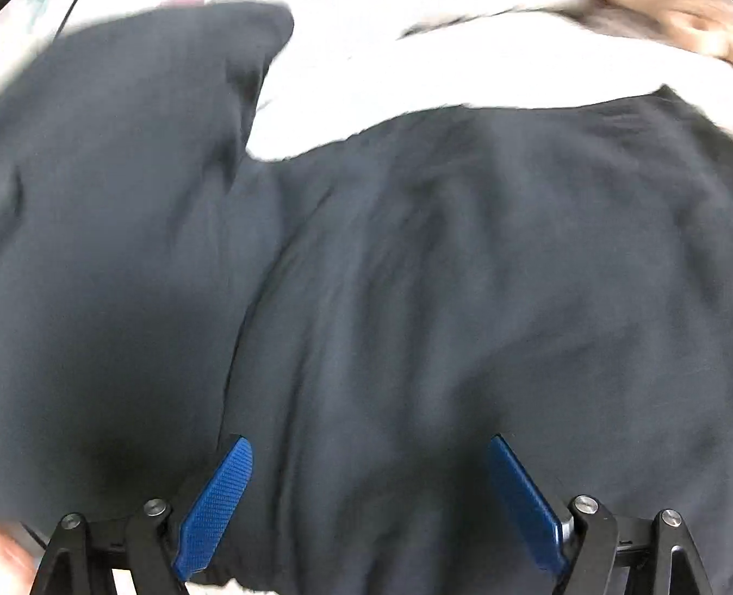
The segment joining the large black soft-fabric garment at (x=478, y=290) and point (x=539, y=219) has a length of 5.2 centimetres.
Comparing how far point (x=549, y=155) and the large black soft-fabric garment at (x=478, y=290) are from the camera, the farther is point (x=549, y=155).
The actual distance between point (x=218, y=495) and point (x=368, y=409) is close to 6.9 centimetres.
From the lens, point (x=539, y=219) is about 14.6 centimetres away.
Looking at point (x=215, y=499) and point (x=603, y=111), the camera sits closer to point (x=215, y=499).
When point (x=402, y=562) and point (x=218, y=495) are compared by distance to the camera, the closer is point (x=218, y=495).
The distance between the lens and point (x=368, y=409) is 13.0 centimetres.
